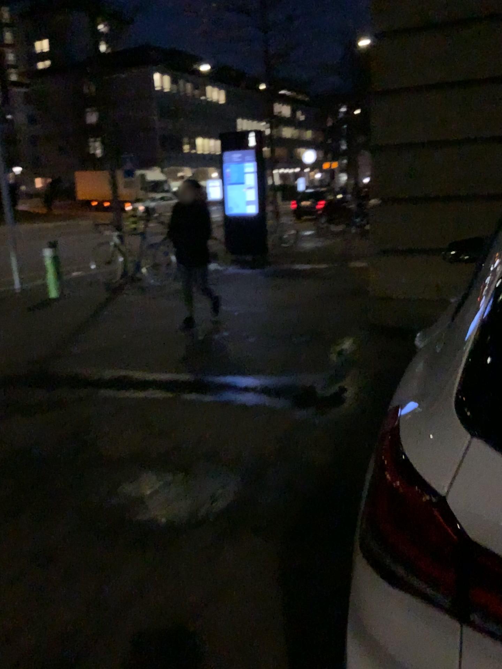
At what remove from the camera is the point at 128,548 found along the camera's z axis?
2340 mm

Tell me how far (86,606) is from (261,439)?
153 centimetres

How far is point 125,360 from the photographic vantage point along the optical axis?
4844 mm

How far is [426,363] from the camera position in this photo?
115 cm

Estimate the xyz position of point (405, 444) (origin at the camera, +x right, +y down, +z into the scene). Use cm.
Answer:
(25, 19, 92)

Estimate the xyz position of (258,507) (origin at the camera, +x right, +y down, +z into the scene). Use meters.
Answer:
(0.04, 0.84, 2.63)

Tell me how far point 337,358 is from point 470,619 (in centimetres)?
401

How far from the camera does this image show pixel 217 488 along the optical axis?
2.80 metres

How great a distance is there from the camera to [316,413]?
3.75m

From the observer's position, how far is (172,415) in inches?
146

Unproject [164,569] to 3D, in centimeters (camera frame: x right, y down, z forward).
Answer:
(-34, 96, 221)

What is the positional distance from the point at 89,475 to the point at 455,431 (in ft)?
8.10

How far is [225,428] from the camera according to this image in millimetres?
3514

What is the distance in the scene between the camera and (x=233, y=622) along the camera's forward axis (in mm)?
1930

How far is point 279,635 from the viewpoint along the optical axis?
1.87 m
